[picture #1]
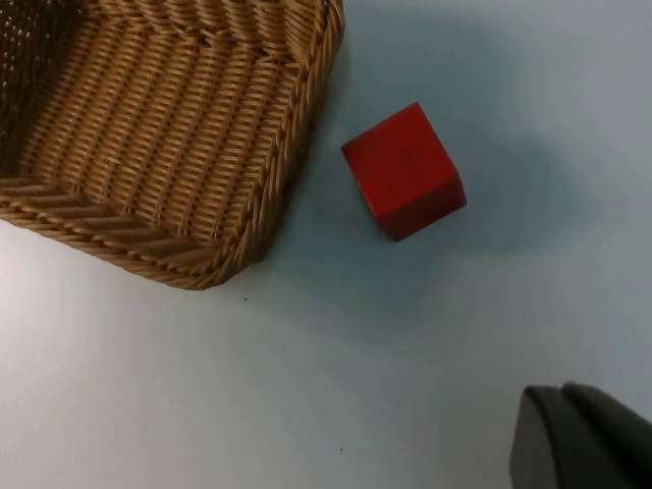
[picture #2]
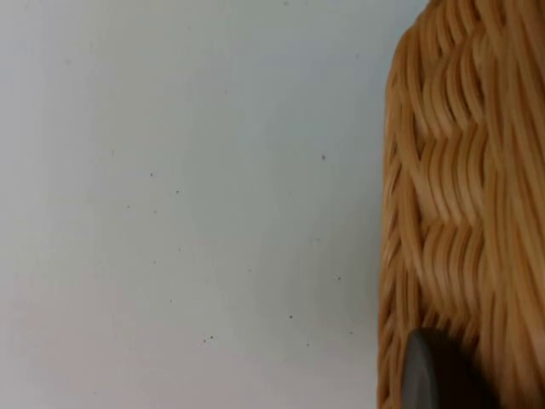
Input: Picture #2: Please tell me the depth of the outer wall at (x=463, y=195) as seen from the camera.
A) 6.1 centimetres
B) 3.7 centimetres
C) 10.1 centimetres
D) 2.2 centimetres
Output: C
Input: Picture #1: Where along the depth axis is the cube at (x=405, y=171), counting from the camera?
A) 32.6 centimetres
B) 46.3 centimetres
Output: A
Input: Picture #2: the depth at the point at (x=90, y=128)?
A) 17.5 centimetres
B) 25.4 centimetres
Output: A
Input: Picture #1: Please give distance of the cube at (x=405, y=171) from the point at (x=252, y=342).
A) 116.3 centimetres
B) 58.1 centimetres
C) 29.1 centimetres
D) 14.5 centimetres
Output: D
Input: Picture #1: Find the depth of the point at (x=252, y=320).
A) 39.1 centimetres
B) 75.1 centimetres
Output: A
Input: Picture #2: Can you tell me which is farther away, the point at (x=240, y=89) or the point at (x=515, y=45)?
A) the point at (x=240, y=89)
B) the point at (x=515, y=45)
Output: A
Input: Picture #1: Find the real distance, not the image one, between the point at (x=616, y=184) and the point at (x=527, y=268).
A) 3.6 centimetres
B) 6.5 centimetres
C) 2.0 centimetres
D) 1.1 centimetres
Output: B
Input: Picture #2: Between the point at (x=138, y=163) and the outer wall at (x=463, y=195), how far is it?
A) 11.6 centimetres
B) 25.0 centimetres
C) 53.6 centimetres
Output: A
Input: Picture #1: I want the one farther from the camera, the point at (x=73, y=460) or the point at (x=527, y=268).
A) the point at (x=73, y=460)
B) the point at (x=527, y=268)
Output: A
